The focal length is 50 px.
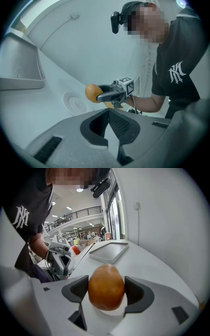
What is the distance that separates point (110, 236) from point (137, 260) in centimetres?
354.6

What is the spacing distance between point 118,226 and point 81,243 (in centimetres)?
180.9

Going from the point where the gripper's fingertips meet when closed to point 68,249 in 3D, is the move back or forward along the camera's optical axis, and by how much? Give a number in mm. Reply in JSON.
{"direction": "forward", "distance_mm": 86}

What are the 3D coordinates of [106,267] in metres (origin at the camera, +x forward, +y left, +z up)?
(0.107, -0.002, -0.037)

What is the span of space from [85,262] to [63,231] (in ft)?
22.757

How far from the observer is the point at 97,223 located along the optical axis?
5143mm

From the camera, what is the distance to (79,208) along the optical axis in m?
3.769

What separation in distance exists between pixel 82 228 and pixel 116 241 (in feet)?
19.146

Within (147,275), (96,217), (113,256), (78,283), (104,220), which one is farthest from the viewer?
(96,217)

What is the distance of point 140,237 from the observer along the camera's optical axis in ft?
1.852

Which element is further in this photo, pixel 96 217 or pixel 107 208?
pixel 96 217

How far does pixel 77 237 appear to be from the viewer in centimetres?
509.3

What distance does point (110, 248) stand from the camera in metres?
0.508

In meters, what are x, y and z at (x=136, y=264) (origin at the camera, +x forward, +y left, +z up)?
(0.264, -0.180, -0.084)

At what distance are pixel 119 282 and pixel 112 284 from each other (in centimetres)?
1.8

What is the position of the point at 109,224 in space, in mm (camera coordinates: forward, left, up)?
(3653, -271, 2179)

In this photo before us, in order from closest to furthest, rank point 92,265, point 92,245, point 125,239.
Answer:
point 92,265, point 92,245, point 125,239

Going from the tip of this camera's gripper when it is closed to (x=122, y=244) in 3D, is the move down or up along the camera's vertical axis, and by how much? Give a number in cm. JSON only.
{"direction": "up", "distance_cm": 13.9}

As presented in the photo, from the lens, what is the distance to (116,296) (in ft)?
0.221

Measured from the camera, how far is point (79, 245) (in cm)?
79.4

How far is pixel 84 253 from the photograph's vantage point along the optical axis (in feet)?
1.560

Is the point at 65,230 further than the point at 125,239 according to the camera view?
Yes

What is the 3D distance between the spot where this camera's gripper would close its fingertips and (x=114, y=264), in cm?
19.9

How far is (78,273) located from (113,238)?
117.82 inches

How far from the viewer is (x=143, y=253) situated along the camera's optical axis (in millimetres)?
370

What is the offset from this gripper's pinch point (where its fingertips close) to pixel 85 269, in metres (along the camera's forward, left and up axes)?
(0.167, 0.117, -0.060)

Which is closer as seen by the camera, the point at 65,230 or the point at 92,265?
the point at 92,265
